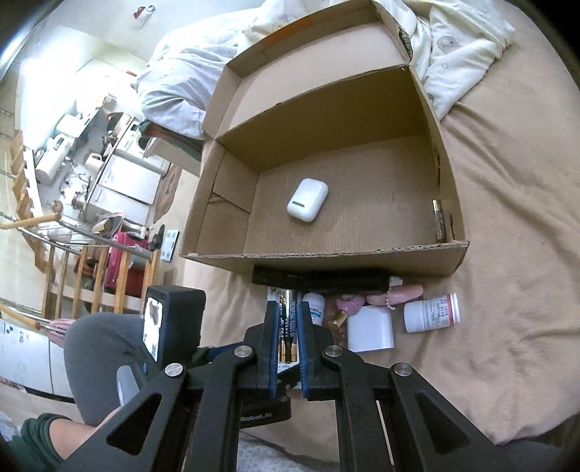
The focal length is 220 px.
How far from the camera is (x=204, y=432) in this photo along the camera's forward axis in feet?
0.129

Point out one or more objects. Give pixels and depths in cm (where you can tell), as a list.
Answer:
- pink cap (406, 295): 16.3 cm
- white block (371, 329): 17.6 cm
- grey-clad leg (98, 356)
- white earbud case (307, 200): 26.0 cm
- cardboard box (326, 254): 13.8 cm
- battery (288, 329): 10.9 cm

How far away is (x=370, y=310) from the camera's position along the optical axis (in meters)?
0.182

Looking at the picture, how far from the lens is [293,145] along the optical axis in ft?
0.936

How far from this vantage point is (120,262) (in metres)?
1.507

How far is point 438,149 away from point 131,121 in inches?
133.79

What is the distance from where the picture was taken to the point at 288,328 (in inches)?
4.30

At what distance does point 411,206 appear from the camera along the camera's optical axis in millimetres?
203

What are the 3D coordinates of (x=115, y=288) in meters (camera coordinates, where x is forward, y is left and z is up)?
(1.450, 1.469, -0.307)

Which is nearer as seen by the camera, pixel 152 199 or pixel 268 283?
pixel 268 283

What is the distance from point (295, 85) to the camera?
21.1cm

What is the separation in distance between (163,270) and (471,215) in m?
1.895

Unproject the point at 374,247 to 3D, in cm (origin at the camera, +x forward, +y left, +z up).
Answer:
(21.8, -8.8, 0.4)

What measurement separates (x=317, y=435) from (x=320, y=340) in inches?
7.23

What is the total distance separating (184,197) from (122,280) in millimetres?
885

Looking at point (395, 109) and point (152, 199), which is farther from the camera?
point (152, 199)

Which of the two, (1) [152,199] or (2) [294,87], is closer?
(2) [294,87]

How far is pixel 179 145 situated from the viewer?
1.805 feet
